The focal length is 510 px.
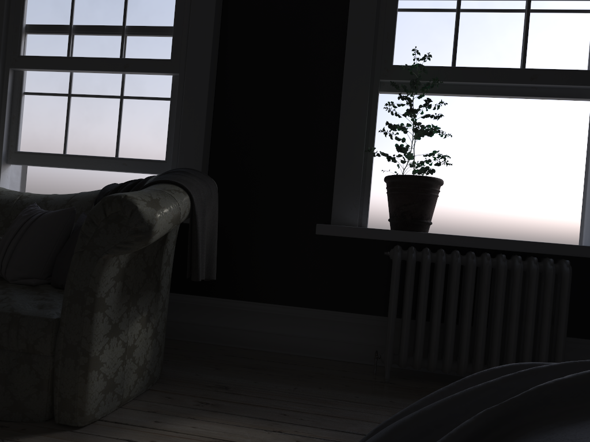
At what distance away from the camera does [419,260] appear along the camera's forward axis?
10.3 feet

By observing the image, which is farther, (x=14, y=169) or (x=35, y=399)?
(x=14, y=169)

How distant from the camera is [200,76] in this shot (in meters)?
3.57

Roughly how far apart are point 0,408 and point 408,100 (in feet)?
8.69

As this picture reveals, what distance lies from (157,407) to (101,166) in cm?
211

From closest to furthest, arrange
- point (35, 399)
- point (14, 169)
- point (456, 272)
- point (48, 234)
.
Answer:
point (35, 399), point (48, 234), point (456, 272), point (14, 169)

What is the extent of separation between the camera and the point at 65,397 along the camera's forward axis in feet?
6.63

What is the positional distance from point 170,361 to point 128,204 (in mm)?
1453

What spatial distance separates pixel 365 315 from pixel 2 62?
130 inches

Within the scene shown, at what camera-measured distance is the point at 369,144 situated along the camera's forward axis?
3.39m

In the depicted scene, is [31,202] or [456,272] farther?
[31,202]

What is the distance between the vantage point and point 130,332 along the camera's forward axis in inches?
89.9

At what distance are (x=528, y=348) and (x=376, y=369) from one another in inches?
36.6

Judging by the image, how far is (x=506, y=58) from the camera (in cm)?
327

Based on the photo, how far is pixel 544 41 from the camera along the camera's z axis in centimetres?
323

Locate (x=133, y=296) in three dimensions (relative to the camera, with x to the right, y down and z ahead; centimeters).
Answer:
(-72, 29, 228)

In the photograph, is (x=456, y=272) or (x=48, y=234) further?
(x=456, y=272)

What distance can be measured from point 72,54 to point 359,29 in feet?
6.98

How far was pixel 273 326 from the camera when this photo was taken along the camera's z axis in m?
3.57

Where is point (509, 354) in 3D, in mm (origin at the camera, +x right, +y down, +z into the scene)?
(1242, 715, 2965)

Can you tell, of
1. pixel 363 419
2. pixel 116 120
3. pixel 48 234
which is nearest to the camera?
pixel 363 419

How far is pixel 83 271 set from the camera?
202 centimetres

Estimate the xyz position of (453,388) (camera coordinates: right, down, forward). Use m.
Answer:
(0.31, 0.31, 1.01)
